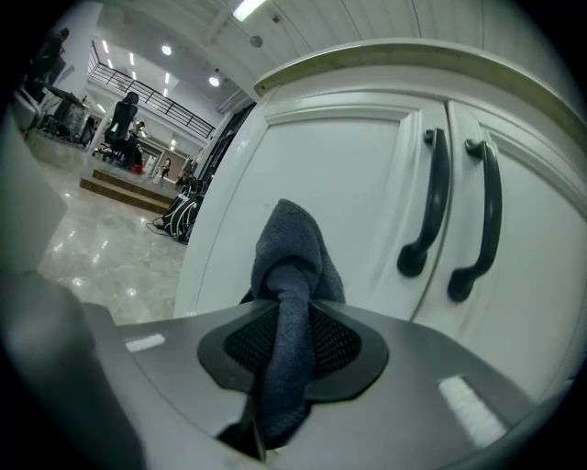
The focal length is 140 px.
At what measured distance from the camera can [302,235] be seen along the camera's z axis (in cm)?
10.1

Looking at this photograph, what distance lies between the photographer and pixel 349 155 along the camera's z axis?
0.367ft

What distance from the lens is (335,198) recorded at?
11.0 cm

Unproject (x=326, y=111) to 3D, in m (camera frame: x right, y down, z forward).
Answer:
(0.035, -0.145, 0.134)

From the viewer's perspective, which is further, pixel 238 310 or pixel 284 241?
pixel 284 241

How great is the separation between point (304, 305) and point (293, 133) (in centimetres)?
19.2

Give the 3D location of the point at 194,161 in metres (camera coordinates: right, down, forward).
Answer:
(-4.066, -2.784, 4.369)

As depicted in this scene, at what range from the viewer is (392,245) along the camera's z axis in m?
0.081

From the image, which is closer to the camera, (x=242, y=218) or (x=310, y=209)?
(x=310, y=209)

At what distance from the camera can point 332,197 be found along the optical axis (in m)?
0.112

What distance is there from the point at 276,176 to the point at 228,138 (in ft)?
17.371

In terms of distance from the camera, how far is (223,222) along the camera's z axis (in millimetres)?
185

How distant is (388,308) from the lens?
0.072 m

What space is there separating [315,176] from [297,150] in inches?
1.95

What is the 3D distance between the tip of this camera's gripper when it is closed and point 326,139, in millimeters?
157

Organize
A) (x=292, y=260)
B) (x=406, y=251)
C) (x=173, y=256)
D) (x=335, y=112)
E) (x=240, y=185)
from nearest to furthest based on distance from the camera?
(x=406, y=251), (x=292, y=260), (x=335, y=112), (x=240, y=185), (x=173, y=256)

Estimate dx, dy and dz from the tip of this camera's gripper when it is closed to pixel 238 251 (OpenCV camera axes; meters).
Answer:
(-0.062, -0.029, 0.048)

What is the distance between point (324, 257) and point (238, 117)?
5.998m

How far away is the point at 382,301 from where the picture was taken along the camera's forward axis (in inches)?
2.98

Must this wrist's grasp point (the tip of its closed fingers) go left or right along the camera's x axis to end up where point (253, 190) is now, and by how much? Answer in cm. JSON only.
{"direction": "left", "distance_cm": 4.8}

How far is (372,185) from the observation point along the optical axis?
0.316 feet

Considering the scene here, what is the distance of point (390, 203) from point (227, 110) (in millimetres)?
6877

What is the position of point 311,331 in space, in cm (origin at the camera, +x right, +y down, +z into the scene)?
(1.1, 7.6, 9.0)

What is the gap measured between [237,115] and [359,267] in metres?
6.424

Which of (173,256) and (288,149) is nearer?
(288,149)

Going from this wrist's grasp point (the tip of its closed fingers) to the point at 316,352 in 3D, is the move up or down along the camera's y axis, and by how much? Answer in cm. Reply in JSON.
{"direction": "down", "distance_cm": 3.7}

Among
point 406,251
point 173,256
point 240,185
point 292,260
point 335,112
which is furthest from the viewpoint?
point 173,256
